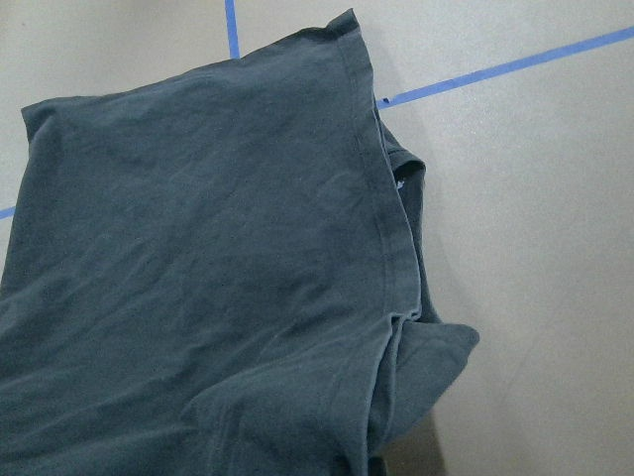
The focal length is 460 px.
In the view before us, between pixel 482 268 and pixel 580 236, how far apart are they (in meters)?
0.066

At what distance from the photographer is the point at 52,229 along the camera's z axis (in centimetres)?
40.9

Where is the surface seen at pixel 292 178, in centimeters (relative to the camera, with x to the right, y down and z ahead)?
(-2.0, -4.7, 36.7)

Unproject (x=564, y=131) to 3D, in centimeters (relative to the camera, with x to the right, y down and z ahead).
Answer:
(18.1, -7.7, 33.6)

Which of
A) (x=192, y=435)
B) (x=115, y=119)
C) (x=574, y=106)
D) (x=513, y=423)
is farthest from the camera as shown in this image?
(x=115, y=119)

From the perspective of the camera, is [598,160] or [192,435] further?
[598,160]

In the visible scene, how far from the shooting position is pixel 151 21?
509 millimetres

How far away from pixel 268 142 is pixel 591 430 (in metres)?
0.303

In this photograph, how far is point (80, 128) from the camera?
452 millimetres

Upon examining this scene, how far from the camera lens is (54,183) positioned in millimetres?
431

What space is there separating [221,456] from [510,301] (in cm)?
20.5

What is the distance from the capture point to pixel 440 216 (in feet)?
1.088

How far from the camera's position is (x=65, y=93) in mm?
492

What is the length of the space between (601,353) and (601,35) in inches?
10.00

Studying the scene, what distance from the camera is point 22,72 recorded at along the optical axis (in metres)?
0.526

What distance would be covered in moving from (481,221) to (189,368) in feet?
0.758

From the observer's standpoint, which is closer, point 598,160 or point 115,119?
point 598,160

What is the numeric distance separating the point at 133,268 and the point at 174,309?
0.188 feet

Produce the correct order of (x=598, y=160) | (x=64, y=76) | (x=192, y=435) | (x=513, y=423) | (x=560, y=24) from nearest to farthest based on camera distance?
(x=513, y=423), (x=192, y=435), (x=598, y=160), (x=560, y=24), (x=64, y=76)

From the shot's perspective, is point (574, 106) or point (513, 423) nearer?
point (513, 423)

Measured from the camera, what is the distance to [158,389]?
321 millimetres

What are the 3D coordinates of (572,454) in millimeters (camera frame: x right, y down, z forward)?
(141, 121, 253)

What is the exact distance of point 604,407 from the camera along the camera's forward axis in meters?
0.258
